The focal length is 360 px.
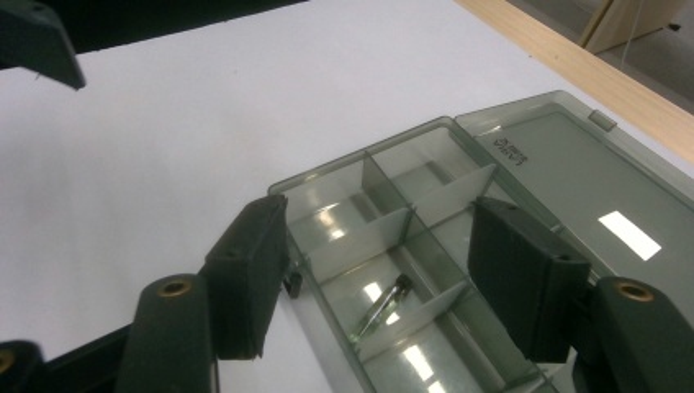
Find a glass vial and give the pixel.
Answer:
(383, 305)

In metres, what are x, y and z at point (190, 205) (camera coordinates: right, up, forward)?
(-0.106, -0.006, 0.242)

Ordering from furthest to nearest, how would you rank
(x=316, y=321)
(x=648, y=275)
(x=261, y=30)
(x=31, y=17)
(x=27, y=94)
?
(x=261, y=30) > (x=27, y=94) > (x=648, y=275) > (x=316, y=321) > (x=31, y=17)

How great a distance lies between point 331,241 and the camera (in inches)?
7.06

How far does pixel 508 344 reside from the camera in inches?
6.67

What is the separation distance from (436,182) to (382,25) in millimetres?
221

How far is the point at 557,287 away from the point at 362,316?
142mm

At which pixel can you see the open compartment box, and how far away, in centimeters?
[524,154], 26.5 centimeters

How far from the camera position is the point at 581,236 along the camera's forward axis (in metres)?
0.23

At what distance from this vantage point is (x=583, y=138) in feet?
0.92

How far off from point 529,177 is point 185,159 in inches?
9.98

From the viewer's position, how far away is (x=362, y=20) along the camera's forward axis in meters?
0.39

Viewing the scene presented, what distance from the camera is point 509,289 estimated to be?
0.270 feet

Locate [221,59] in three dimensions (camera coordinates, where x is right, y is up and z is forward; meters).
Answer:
(-0.120, 0.132, 0.343)

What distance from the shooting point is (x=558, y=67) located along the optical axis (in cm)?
37.6

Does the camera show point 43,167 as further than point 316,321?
Yes

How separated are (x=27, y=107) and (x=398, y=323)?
34.7 cm

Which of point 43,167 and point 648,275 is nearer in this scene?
point 648,275

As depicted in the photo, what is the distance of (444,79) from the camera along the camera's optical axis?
33.2 cm
